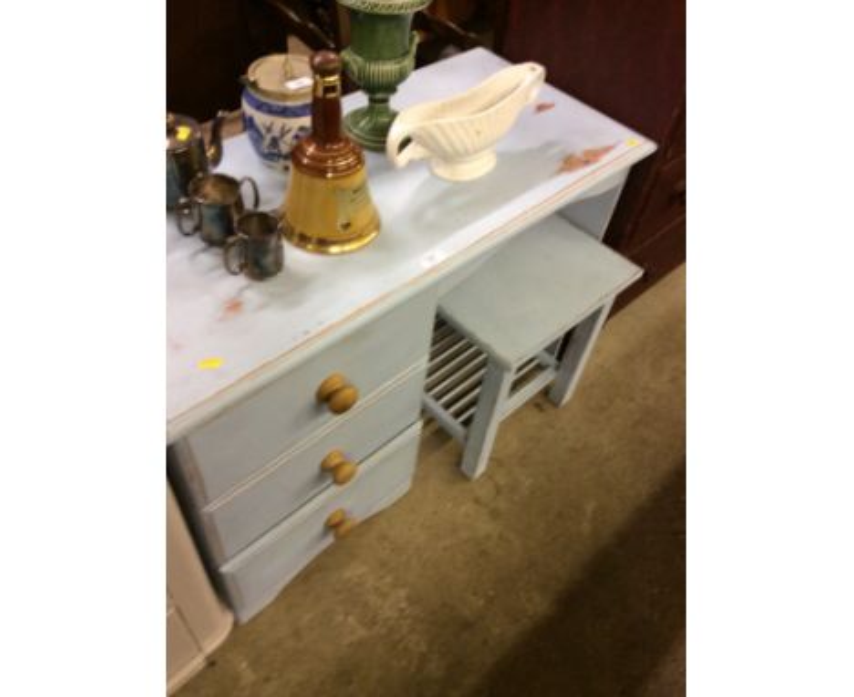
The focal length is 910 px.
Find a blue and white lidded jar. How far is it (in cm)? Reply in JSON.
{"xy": [278, 106], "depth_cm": 107.3}
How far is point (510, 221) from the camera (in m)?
1.126
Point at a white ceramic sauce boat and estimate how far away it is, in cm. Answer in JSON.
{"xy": [464, 124], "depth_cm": 109.3}
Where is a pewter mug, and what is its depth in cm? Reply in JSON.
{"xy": [214, 207], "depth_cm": 98.7}
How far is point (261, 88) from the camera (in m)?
1.067
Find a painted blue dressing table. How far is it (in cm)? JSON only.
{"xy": [353, 334], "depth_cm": 101.3}
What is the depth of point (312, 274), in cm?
102.2
